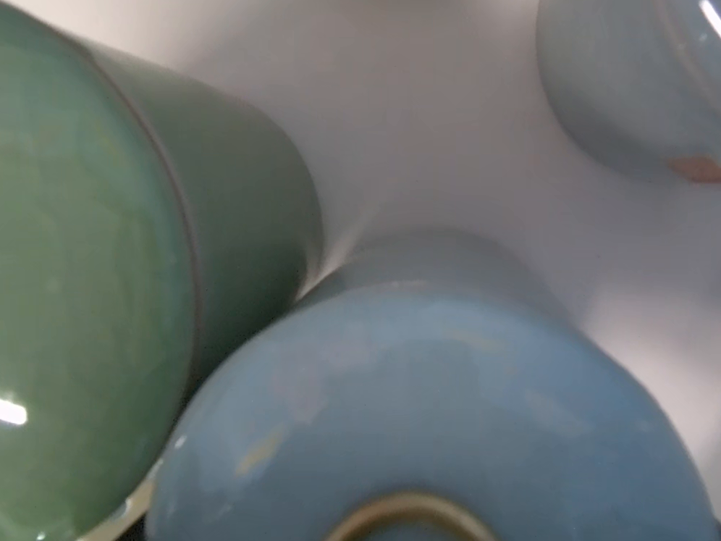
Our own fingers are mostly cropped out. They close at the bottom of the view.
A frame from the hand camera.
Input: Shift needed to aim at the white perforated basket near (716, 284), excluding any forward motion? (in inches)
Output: right by 3.6 in, then up by 0.5 in
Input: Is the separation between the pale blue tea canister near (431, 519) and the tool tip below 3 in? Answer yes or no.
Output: yes
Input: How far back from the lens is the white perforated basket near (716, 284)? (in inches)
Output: 5.7 in
